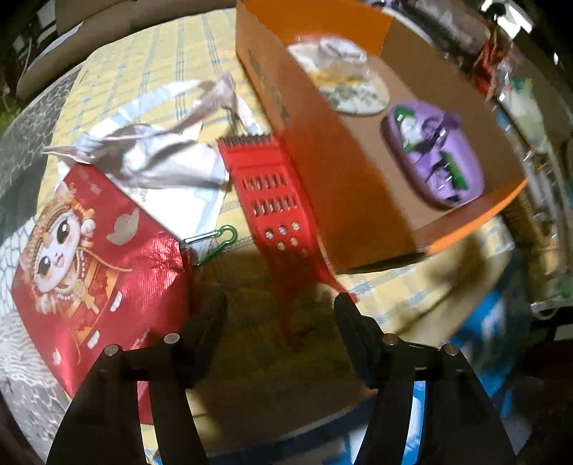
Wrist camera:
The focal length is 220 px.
straight-line distance the surface at (400, 249) to the surface at (148, 321) (cm) = 13
distance camera to the surface at (235, 383) (cm) = 13
Distance (the surface at (235, 383), the surface at (108, 126)) (cm) = 21
the surface at (148, 321) z-depth (cm) = 10
range the surface at (203, 318) to the surface at (377, 316) (cm) = 13
distant one of the surface at (108, 126), the surface at (203, 318) = surface at (108, 126)
